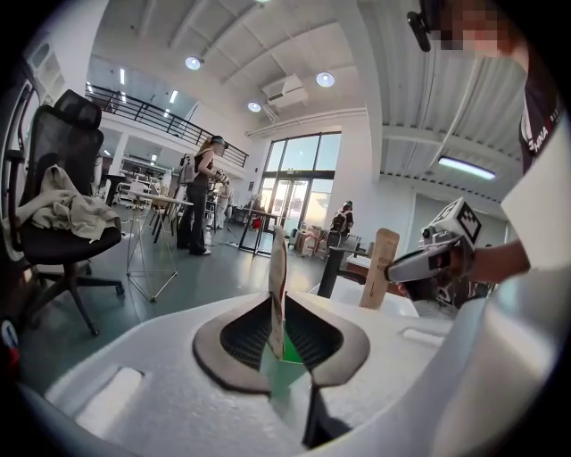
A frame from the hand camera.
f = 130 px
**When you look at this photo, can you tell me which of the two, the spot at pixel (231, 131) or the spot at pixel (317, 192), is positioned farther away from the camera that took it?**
My answer is the spot at pixel (231, 131).

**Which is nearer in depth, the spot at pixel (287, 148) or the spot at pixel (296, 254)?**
The closer one is the spot at pixel (296, 254).

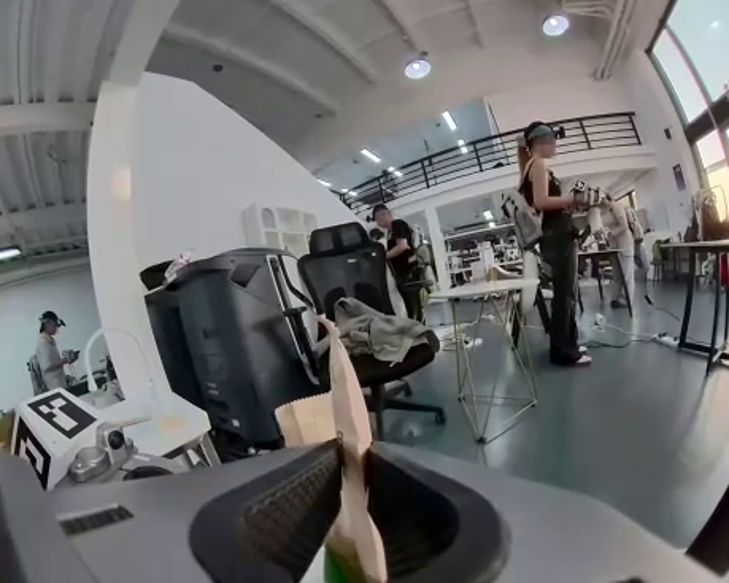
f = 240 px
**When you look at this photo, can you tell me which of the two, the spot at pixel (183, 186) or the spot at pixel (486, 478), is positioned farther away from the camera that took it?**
My answer is the spot at pixel (183, 186).

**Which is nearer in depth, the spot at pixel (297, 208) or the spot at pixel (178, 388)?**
The closer one is the spot at pixel (178, 388).

